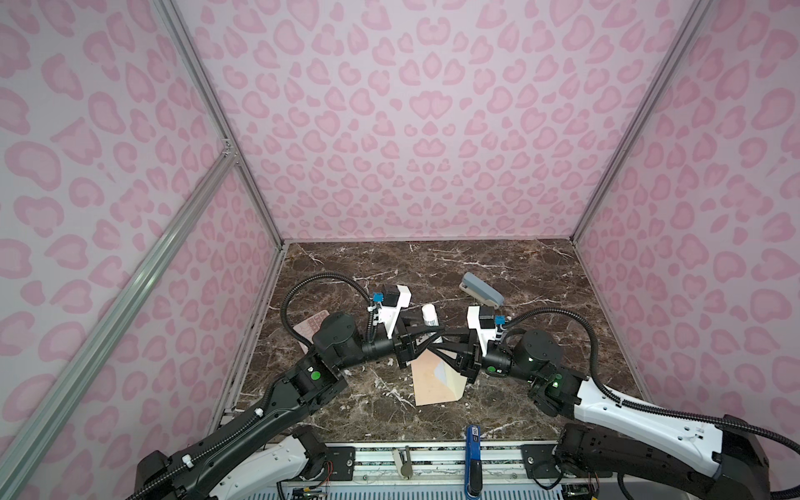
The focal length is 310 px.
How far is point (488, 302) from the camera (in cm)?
101.7
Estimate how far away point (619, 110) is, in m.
0.893
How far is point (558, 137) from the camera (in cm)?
95.9
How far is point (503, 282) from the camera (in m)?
1.098
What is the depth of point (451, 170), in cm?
104.4
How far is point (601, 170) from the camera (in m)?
1.046
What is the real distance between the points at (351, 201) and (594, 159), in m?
0.829
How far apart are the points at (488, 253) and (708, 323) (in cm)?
63.9
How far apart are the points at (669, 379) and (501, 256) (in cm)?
60.1
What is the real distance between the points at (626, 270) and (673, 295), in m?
0.184
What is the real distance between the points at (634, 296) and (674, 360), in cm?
21.2
